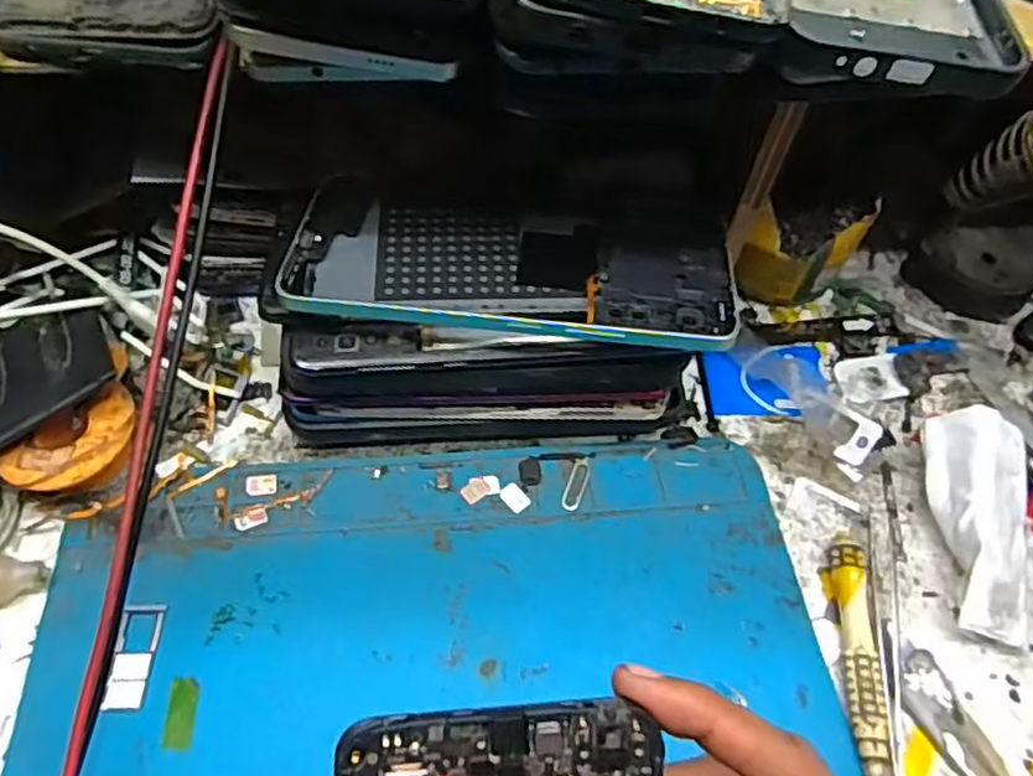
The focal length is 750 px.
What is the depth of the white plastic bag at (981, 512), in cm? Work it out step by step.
Edge pixels: (975, 404), (993, 644)
Real size ≈ 10.1 cm
Size in pixels = sqrt((993 - 975)^2 + (644 - 404)^2) = 241 px
Distance = focal length * real size / size in pixels = 750 * 10.1 / 241 = 31.4 cm
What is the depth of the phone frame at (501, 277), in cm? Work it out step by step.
Edge pixels: (285, 245), (735, 283)
Real size ≈ 17.5 cm
Size in pixels = sqrt((735 - 285)^2 + (283 - 245)^2) = 452 px
Distance = focal length * real size / size in pixels = 750 * 17.5 / 452 = 29.0 cm
